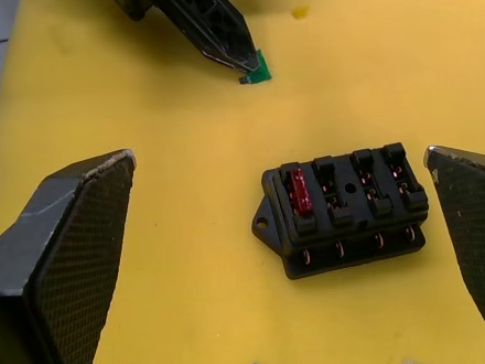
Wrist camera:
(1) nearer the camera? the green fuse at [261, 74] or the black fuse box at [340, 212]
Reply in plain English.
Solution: Weighing the green fuse at [261, 74] against the black fuse box at [340, 212] for camera distance, the nearer is the black fuse box.
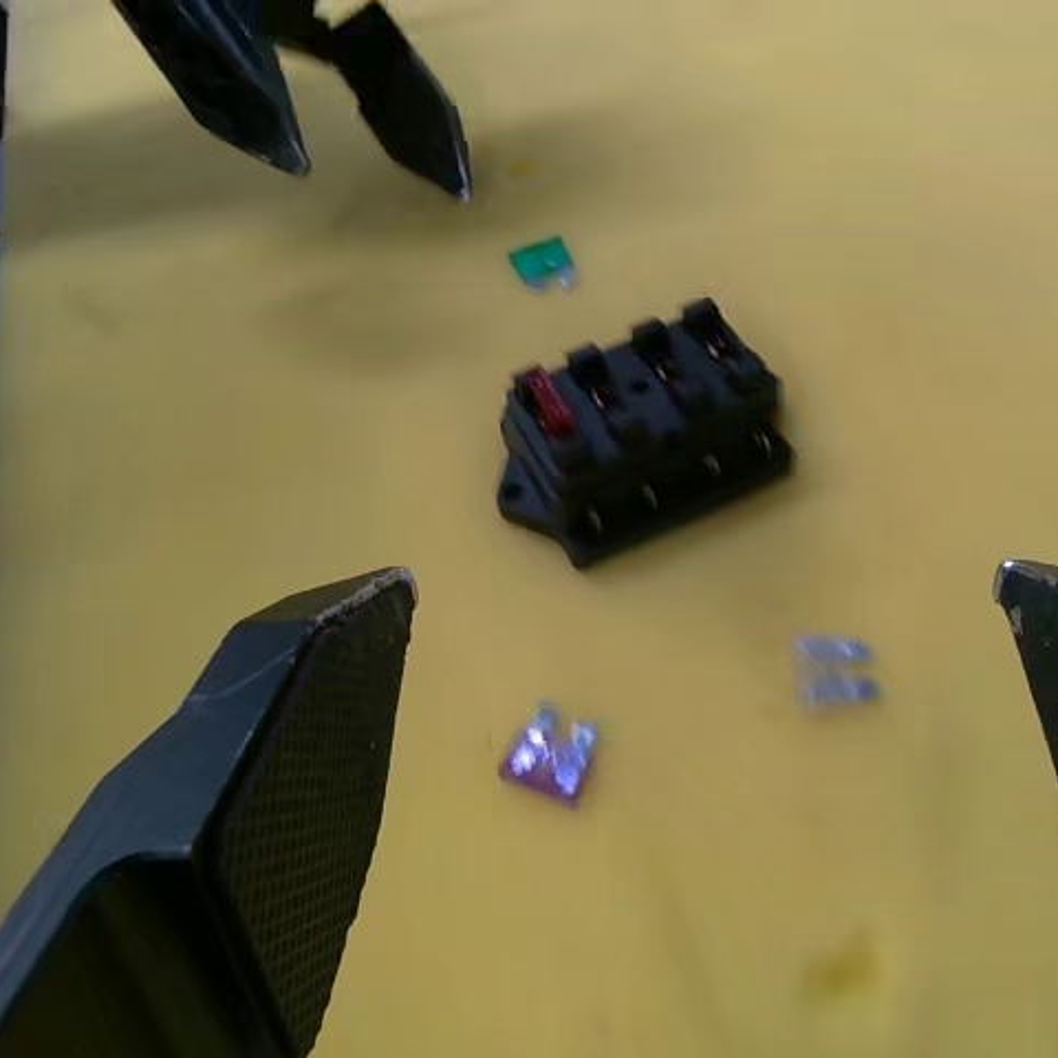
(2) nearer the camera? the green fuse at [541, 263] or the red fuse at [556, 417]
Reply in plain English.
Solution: Weighing the green fuse at [541, 263] against the red fuse at [556, 417] for camera distance, the nearer is the red fuse.
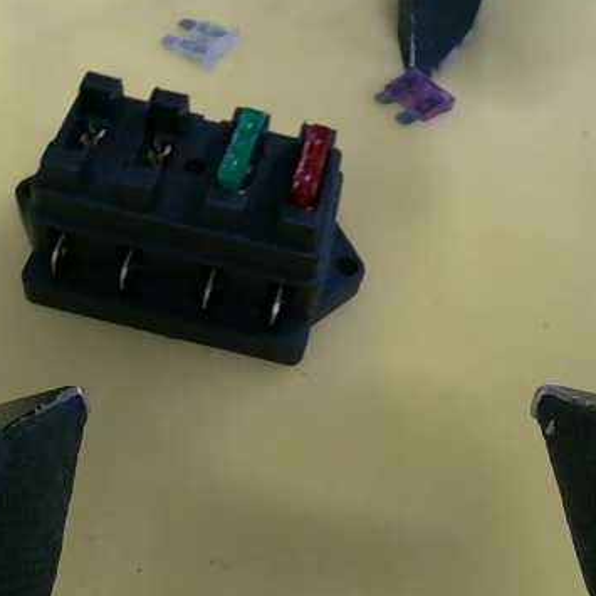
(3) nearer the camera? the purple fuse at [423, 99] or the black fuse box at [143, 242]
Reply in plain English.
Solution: Weighing the purple fuse at [423, 99] against the black fuse box at [143, 242] for camera distance, the nearer is the black fuse box.
